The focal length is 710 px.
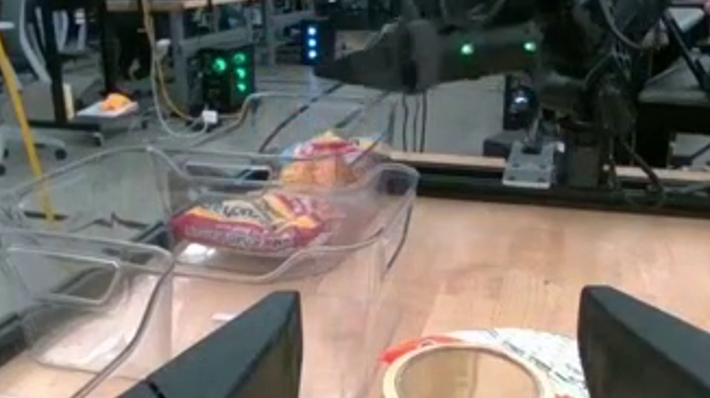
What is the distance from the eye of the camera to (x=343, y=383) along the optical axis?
42.7 cm

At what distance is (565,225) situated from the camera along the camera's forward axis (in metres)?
0.689

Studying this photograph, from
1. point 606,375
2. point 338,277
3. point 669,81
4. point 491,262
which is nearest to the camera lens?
point 606,375

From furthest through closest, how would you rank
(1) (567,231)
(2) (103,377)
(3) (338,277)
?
(1) (567,231) → (3) (338,277) → (2) (103,377)

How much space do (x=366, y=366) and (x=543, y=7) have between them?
0.387 metres

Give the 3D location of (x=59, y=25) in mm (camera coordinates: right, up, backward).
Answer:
(-1665, 985, -3991)

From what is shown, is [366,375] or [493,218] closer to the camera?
[366,375]

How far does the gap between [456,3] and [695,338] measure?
0.575 meters

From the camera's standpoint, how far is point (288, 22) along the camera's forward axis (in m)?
5.036

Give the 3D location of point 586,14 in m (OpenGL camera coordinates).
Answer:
(0.217, 0.173, -0.652)

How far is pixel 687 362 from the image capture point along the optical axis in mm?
77

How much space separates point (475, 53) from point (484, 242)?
172mm

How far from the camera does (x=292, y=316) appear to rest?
0.096m

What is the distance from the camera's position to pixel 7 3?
3544 millimetres

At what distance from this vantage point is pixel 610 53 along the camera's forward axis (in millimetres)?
677

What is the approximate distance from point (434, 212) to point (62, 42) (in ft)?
12.615

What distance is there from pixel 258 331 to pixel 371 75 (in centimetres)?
54.2

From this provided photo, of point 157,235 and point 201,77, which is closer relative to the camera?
point 157,235

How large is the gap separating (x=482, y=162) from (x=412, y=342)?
0.408m

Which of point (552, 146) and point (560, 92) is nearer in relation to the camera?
point (560, 92)

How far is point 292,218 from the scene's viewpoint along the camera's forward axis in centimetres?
56.2

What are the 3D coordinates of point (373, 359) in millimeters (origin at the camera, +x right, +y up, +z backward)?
(12, -105, -463)

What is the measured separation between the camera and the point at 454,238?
26.09 inches
